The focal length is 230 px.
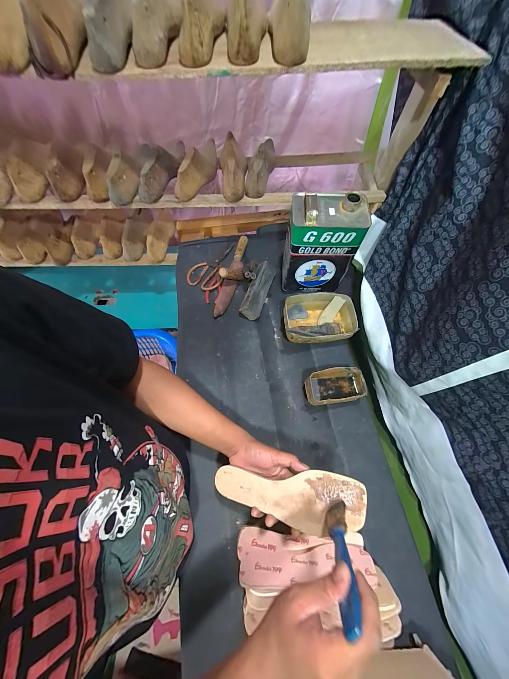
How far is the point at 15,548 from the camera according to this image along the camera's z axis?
0.515ft

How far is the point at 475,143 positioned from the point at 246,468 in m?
0.758

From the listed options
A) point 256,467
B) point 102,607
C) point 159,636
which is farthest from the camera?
point 159,636

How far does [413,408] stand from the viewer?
682 millimetres

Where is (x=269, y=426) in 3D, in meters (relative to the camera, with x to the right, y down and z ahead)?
(0.036, 0.208, 0.559)

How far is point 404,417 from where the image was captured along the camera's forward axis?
2.446ft

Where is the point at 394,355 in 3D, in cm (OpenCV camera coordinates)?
(40.2, 4.5, 67.5)

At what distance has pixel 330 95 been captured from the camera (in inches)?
31.08

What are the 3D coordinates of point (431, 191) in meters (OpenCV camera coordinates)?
(0.449, -0.375, 0.593)

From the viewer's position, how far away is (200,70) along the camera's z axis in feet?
1.248

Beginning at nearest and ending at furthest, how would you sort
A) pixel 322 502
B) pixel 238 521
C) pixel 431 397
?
1. pixel 322 502
2. pixel 238 521
3. pixel 431 397

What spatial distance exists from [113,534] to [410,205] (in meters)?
0.876

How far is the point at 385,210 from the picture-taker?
63.7 centimetres

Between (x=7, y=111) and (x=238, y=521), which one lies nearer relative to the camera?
(x=238, y=521)

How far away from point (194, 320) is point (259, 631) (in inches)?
22.85

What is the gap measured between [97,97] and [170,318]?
2.406 feet

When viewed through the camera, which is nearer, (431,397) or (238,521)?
(238,521)

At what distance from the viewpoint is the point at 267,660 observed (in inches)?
8.79

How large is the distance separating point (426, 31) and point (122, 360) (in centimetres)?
89.0

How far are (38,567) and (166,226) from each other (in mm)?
849

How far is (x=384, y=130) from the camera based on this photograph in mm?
683

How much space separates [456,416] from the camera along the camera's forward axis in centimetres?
54.6

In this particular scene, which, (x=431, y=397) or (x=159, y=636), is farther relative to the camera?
(x=159, y=636)
